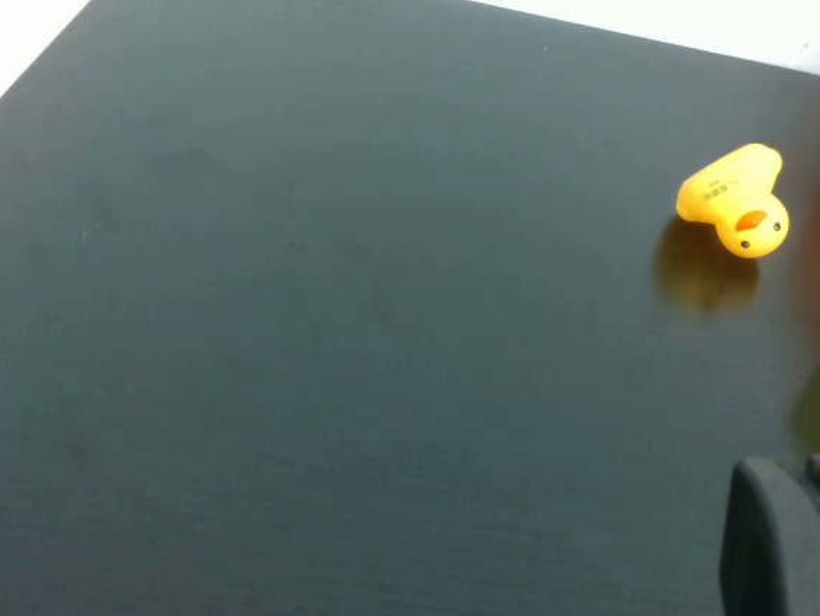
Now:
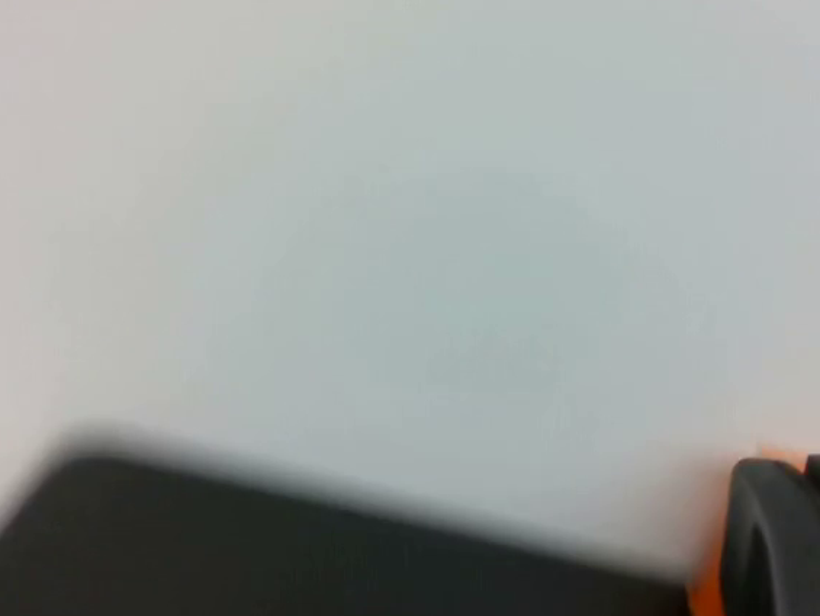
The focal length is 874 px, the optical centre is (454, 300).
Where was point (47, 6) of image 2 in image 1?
out of view
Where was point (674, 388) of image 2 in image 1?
out of view
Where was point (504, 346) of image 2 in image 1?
out of view
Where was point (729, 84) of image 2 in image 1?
out of view
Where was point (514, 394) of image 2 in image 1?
out of view
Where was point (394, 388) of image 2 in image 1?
out of view
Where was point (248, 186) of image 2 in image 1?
out of view
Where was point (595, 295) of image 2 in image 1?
out of view
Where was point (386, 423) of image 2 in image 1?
out of view
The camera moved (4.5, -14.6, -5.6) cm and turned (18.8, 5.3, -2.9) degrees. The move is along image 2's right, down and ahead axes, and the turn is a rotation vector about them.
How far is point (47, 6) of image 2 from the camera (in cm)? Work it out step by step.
In image 1: out of view, so can't triangulate
Estimated depth ≈ 49.8 cm
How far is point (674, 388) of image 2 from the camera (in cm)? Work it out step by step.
In image 1: out of view, so can't triangulate
Estimated depth ≈ 60.6 cm
